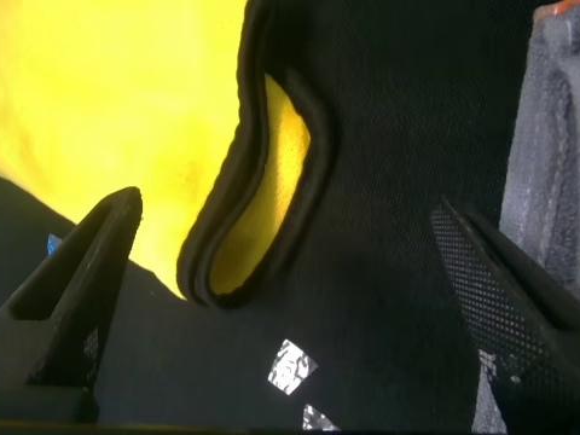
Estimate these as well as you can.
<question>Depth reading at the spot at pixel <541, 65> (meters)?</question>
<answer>Around 0.127 metres.</answer>
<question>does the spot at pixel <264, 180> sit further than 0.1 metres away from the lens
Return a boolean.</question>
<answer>True</answer>
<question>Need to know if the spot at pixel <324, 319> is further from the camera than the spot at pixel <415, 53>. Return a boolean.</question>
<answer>True</answer>
